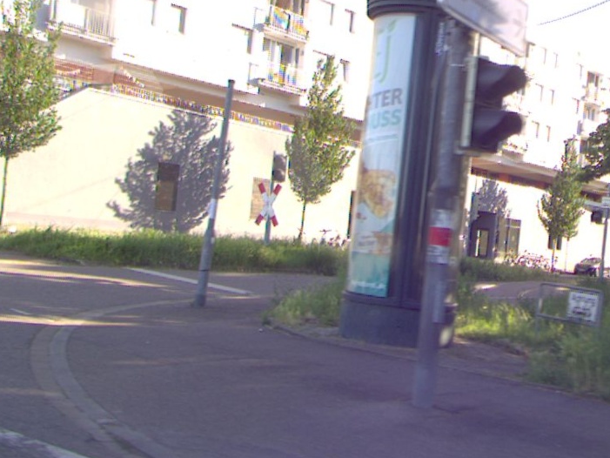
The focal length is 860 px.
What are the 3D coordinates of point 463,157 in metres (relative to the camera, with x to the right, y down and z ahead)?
(1.36, -0.59, 7.29)

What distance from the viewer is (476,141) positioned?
703cm

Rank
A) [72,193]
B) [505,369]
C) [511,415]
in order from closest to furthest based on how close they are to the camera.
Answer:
[511,415]
[505,369]
[72,193]

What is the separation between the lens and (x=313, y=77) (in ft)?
140

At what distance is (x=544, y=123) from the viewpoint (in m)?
65.9

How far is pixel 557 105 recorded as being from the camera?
220 feet

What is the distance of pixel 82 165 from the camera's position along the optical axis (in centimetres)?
3715

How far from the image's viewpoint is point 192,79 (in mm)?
44240

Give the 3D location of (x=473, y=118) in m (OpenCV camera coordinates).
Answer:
(1.40, -0.88, 7.01)

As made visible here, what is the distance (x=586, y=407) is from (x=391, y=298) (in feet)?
10.7

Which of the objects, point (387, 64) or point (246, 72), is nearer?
point (387, 64)

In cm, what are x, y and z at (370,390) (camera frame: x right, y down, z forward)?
(63, 148, 816)

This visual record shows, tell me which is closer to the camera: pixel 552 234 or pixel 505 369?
pixel 505 369

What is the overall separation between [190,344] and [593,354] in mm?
4670

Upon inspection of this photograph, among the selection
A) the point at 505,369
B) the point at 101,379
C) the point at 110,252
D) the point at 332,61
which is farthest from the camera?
the point at 332,61

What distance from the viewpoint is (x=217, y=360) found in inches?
370

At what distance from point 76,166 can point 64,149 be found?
2.68 ft

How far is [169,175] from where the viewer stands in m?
40.2

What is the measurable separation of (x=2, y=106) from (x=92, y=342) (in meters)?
22.3

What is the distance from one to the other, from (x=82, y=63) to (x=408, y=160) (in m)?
33.3

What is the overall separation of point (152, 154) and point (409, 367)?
3120 centimetres

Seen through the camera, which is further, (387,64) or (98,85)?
(98,85)

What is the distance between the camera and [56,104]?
31326 mm
